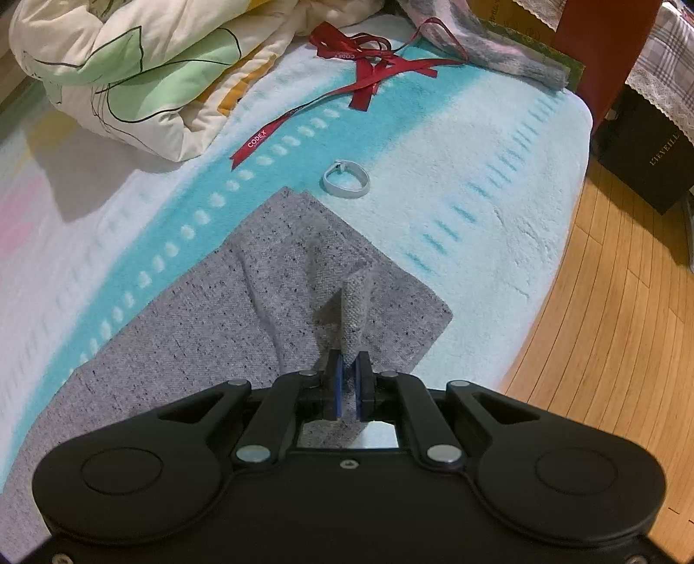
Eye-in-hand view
Tell me if point [203, 228] is beyond 20 centimeters from the camera.
Answer:
Yes
How far from point [584, 352] is point [224, 486] (cm)? Leave out the unit.
Answer:
76.9
How far is point [186, 224] from where the picture was taken (cm)? Leave out the unit.
Answer:
24.1
How far away from the viewer does point [584, 352] sit (cm)? Leave out the unit.
Answer:
57.2
